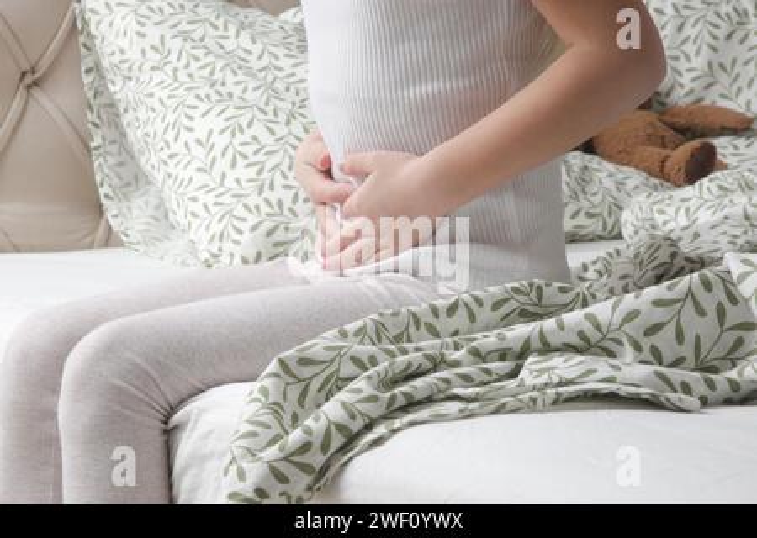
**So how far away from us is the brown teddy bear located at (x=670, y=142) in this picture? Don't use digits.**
two hundred eighty-two centimetres

